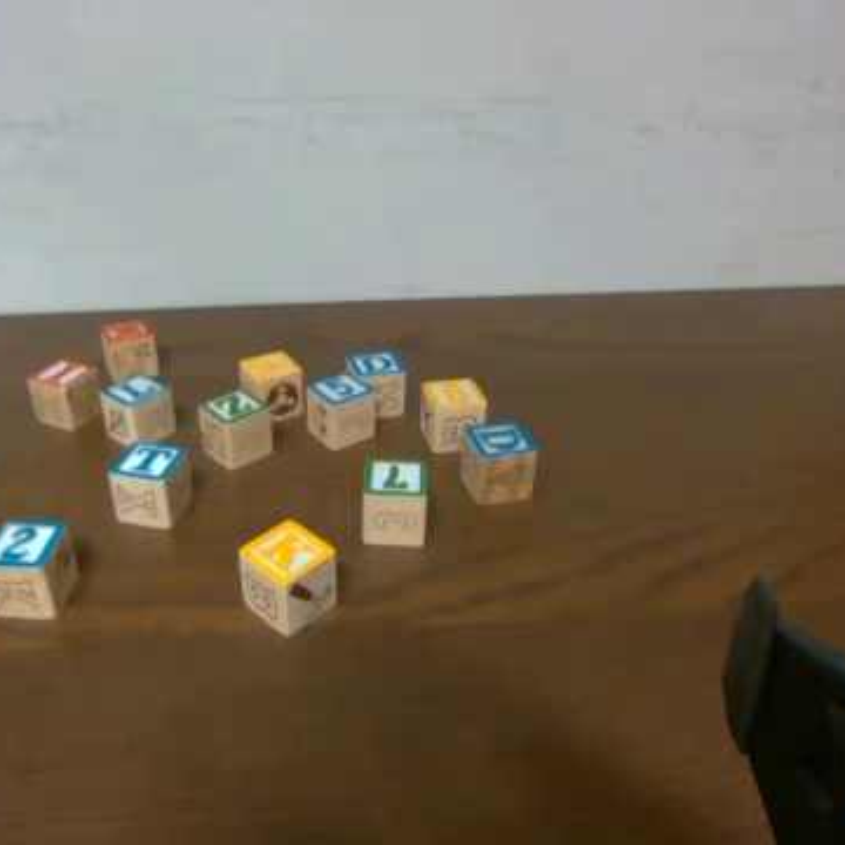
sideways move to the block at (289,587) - Left 0.8 in.
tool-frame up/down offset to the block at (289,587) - Down 4.6 in.
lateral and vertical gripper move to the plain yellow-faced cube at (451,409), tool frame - Right 2.4 in, down 3.8 in.
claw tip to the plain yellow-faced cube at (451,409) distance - 13.1 in.
